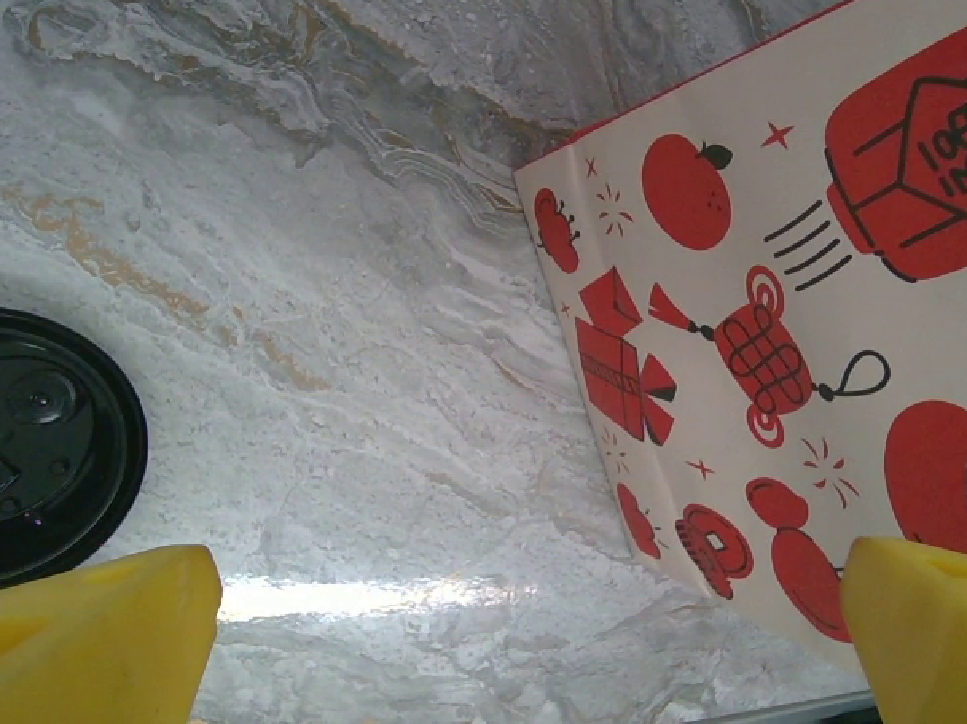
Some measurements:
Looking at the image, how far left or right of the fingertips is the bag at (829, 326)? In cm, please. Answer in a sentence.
The left/right gap between the gripper fingers and the bag measures 8.4 cm to the right.
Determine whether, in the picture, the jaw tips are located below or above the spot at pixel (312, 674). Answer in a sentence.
The jaw tips appear above the spot at pixel (312, 674) in the picture.
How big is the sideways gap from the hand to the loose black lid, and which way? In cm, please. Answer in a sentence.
To line the gripper up with the loose black lid, it needs to move 15.8 cm to the left.
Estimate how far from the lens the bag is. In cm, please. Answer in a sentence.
From the look of it, the bag is 17.2 cm from the camera.
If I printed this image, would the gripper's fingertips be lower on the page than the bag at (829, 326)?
Yes.
